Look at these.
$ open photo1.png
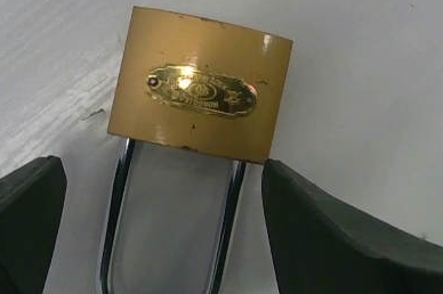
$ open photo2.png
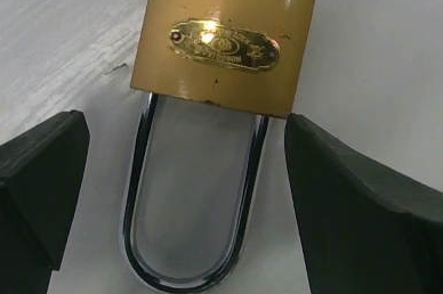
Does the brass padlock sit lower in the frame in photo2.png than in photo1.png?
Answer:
no
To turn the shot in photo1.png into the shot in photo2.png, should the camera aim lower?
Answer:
yes
